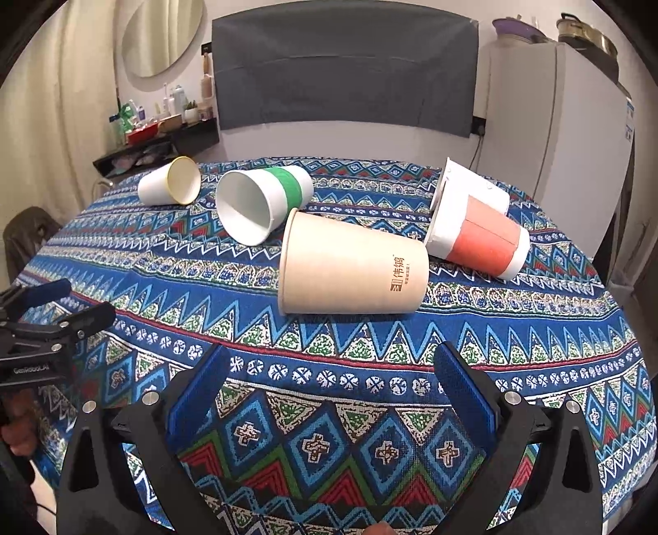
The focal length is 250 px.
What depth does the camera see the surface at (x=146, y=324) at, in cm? ~16.3 centimetres.
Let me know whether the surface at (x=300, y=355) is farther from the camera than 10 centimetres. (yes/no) Yes.
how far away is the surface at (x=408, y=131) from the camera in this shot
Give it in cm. ~92.4 centimetres.
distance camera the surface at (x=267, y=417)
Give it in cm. ~12.0 centimetres.
